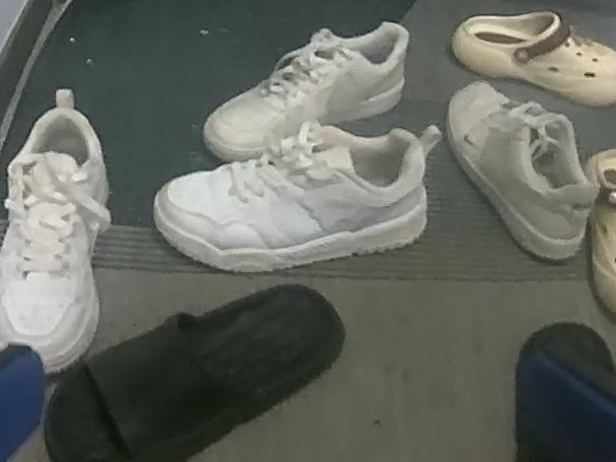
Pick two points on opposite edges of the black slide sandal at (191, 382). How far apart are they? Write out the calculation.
Physical span: about 10.9 cm
Endpoints: (161, 325), (220, 438)
Span in pixels = sqrt((220 - 161)^2 + (438 - 325)^2) = 127 px
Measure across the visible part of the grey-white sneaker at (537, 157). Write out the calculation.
Physical span: about 12.6 cm
Endpoints: (485, 196), (573, 131)
Span in pixels = sqrt((573 - 485)^2 + (196 - 131)^2) = 109 px
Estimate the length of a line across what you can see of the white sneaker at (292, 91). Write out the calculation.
Physical span: about 26.3 cm
Endpoints: (205, 122), (406, 52)
Span in pixels = sqrt((406 - 205)^2 + (122 - 52)^2) = 213 px
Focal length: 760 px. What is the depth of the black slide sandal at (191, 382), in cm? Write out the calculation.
Distance = focal length * physical span / span in pixels = 760 * 10.9 / 127 = 65.2 cm
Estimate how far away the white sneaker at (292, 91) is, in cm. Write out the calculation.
Distance = focal length * physical span / span in pixels = 760 * 26.3 / 213 = 93.8 cm
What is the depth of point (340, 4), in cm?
116.2
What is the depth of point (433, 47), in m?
1.094
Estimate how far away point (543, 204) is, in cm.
77.2
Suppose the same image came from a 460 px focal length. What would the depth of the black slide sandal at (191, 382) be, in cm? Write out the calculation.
Distance = focal length * physical span / span in pixels = 460 * 10.9 / 127 = 39.5 cm
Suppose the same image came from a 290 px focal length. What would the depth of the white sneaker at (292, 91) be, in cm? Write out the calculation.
Distance = focal length * physical span / span in pixels = 290 * 26.3 / 213 = 35.8 cm
